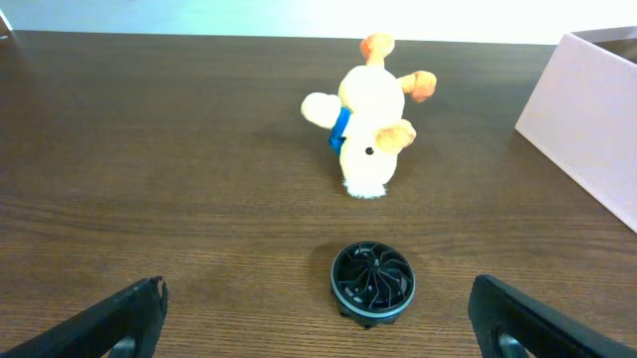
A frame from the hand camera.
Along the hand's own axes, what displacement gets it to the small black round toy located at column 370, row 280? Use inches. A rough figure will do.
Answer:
1 right; 3 down; 3 forward
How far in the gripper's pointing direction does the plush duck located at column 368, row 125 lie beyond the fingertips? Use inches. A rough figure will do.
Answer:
8
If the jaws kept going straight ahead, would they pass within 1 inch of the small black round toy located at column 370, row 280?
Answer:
No.
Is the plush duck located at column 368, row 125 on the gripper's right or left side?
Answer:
right
